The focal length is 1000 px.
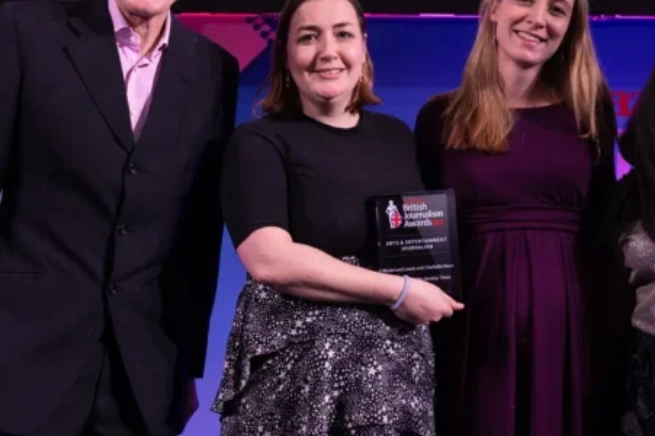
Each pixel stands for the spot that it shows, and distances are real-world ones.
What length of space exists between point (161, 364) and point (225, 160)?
43cm

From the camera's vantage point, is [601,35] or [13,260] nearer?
[13,260]

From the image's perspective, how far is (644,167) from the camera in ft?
6.74

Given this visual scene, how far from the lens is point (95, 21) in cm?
206

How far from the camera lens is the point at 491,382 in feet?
6.69

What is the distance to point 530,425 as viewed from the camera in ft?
6.63

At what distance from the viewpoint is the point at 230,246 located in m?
3.48

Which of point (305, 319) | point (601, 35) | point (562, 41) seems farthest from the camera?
point (601, 35)

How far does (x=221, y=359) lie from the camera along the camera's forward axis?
3.50m

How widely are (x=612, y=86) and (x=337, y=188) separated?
170cm

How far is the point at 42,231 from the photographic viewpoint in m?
1.98

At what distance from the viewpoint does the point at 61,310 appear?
1.95 m

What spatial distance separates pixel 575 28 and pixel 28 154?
1.22 metres

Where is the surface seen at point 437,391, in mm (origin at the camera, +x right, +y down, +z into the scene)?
(235, 369, 2110)

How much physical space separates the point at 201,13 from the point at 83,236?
1.35 metres

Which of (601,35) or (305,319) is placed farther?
(601,35)

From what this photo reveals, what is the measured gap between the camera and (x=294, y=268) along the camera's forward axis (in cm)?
187

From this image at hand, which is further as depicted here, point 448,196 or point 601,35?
point 601,35

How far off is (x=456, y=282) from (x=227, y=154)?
53 cm

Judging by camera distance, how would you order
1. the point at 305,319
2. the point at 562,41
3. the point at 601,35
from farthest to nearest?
the point at 601,35 → the point at 562,41 → the point at 305,319

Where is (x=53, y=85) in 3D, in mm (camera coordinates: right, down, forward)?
(-533, -258, 1975)

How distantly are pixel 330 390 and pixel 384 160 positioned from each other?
1.58 feet

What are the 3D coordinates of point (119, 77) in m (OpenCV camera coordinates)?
(-0.41, -0.28, 2.01)
